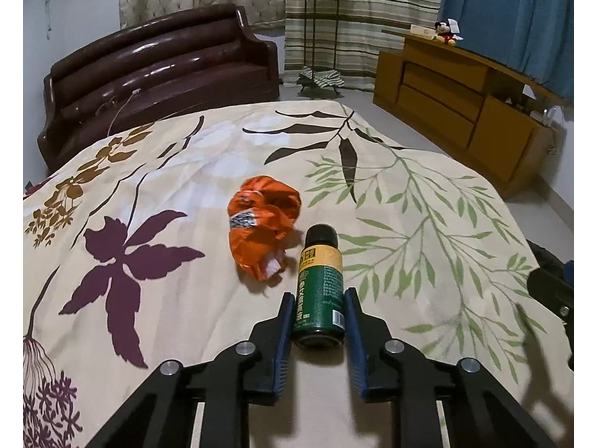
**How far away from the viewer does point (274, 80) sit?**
1.78m

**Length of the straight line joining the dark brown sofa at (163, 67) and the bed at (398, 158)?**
2.17m

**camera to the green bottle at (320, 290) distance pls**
0.11m

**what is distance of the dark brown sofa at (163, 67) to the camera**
1.56m

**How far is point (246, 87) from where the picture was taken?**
1.68m

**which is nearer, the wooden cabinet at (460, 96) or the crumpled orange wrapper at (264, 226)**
the crumpled orange wrapper

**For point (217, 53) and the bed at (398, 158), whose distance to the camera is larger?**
point (217, 53)

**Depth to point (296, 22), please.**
1.81m

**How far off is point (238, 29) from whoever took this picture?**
1.74m

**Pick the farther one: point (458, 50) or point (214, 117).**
point (458, 50)

